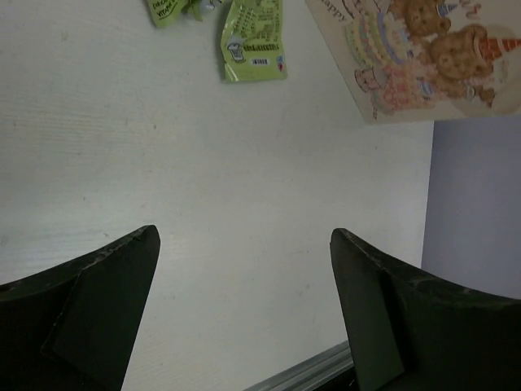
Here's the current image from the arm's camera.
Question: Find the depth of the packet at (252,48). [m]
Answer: Around 0.330 m.

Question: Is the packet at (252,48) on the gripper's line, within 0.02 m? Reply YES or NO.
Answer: NO

